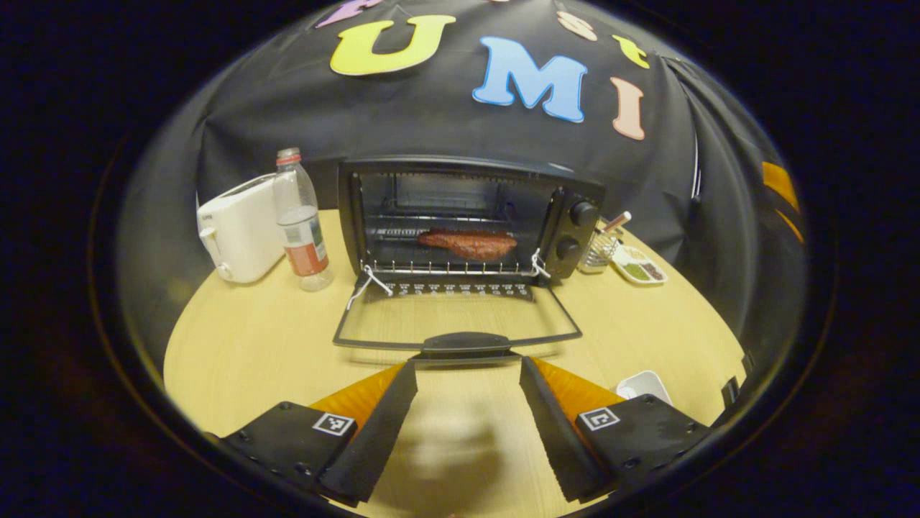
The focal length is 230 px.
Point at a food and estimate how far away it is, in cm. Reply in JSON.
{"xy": [468, 243], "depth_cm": 31.2}
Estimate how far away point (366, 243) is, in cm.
31.4
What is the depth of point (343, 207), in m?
0.261
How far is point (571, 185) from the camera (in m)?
0.262
